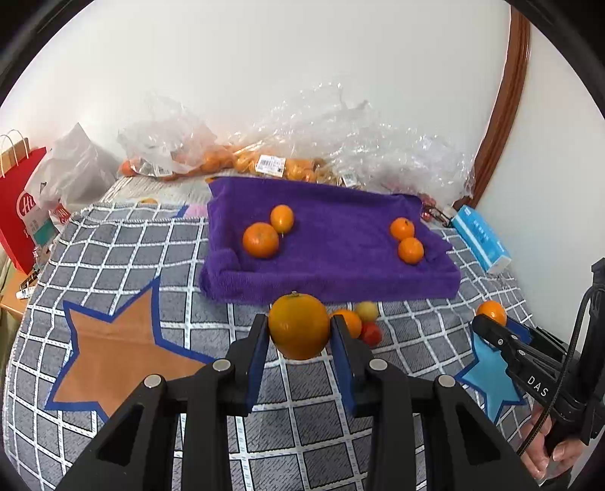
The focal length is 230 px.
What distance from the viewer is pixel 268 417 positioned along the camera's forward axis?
14.8cm

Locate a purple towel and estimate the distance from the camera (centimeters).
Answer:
(340, 264), 29.1 centimeters

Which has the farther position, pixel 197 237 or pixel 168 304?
pixel 197 237

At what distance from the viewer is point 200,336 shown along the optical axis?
18.7 cm

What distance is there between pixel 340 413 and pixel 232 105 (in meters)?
0.551

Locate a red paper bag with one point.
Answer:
(21, 204)

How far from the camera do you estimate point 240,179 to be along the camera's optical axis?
13.14 inches

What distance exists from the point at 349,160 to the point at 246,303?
0.350m

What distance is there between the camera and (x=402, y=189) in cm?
45.0

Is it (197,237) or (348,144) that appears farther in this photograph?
(348,144)

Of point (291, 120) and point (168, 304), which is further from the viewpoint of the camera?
point (291, 120)

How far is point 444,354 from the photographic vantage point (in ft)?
0.725

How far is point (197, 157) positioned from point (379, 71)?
443 millimetres

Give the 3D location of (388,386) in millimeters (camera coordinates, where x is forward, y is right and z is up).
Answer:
(64, 30, -41)

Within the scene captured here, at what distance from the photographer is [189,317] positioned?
19.5 cm

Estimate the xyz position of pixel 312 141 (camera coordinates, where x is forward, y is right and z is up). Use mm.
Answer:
(426, 29, 246)

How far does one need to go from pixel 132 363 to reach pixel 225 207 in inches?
8.13

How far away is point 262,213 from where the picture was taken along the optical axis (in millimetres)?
331

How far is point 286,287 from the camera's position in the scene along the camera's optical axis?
21.7 centimetres
